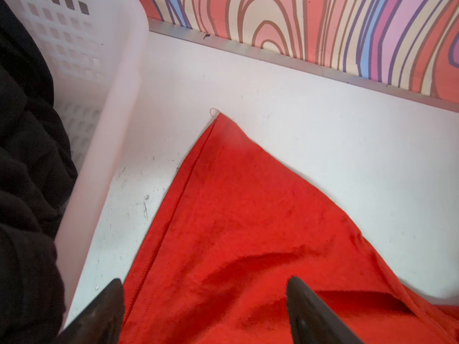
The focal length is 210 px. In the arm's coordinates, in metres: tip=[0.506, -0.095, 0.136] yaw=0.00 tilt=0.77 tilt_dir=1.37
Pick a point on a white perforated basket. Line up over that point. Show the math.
White perforated basket: pixel (87, 29)
Going straight down, the gripper lands at: (177, 265)
Gap right in the picture ≈ -0.082 m
Gap up in the picture ≈ 0.173 m
Picture right, in the arm's axes = (cos(yaw), sin(yaw)) = (cos(0.00), sin(0.00)) = (1.000, 0.000)
Picture up, in the arm's axes = (-sin(yaw), cos(yaw)) = (0.000, 1.000)
Move = gap right * picture right + gap up * picture up = -0.082 * (1.000, 0.000) + 0.173 * (0.000, 1.000) = (-0.082, 0.173) m
New position = tip + move = (0.506, -0.095) + (-0.082, 0.173) = (0.424, 0.078) m
Distance to move = sqrt((-0.082)^2 + 0.173^2) = 0.191 m
Lined up before moving (within 0.02 m)? 0.191 >= 0.02, so no
